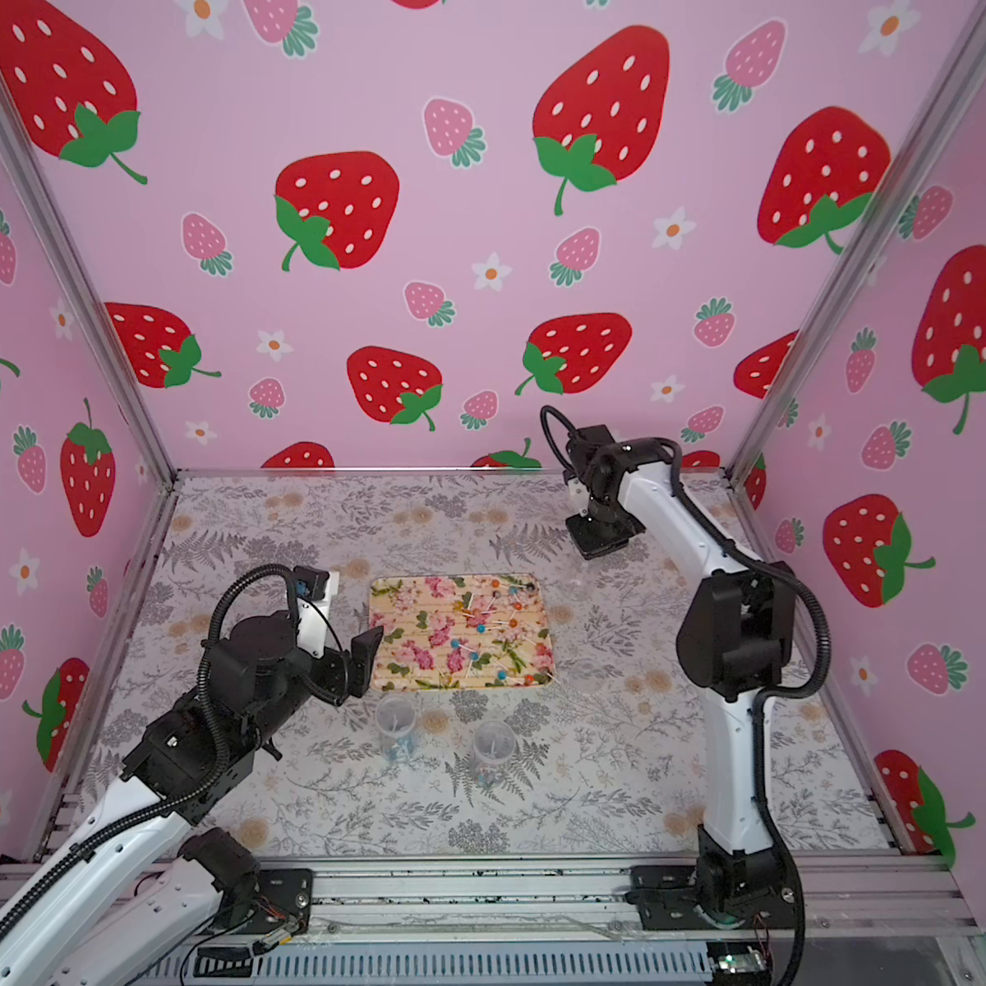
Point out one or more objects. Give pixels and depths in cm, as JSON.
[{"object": "clear jar blue candies", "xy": [398, 730], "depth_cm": 79.4}, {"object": "aluminium front rail", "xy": [375, 923], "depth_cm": 74.6}]
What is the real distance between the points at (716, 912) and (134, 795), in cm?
63.8
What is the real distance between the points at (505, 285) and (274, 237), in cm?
36.7
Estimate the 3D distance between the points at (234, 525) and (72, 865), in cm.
75.6
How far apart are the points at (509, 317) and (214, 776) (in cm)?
83.6
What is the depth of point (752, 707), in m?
0.612
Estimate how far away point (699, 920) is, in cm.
73.9
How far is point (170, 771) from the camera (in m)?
0.494
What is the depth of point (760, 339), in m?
1.055
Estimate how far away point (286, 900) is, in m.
0.752
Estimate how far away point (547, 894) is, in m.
0.770
